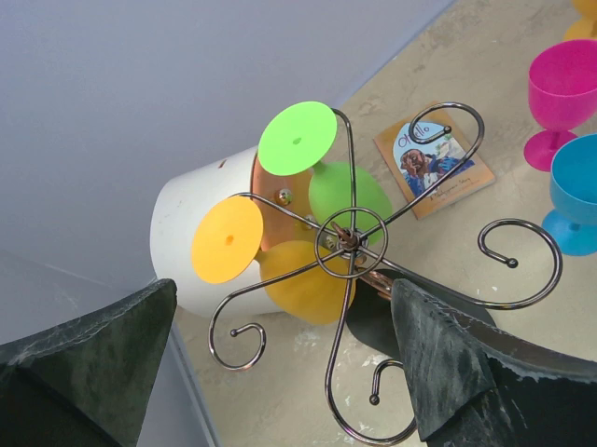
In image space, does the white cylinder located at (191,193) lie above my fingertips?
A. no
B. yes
B. yes
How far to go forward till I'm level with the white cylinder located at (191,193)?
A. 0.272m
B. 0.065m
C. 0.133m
A. 0.272m
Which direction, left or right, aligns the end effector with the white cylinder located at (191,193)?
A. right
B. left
B. left
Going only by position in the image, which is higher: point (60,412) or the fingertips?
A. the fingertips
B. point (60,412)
A. the fingertips
